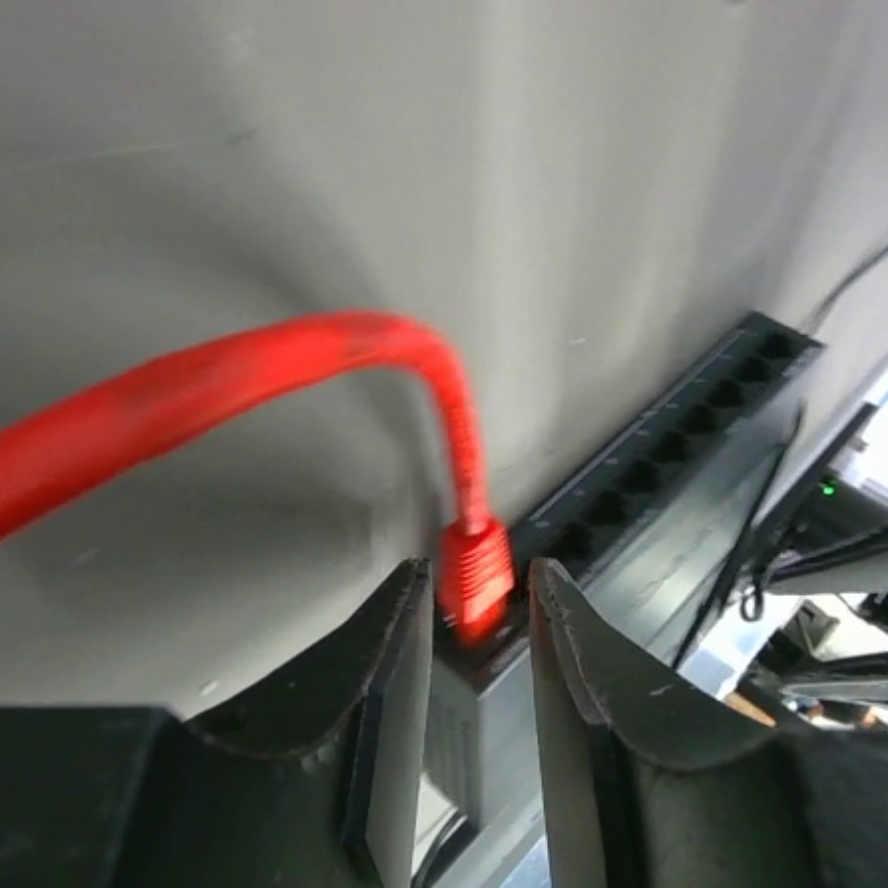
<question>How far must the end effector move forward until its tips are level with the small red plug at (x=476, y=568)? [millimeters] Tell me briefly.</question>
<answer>Still 6 mm.</answer>
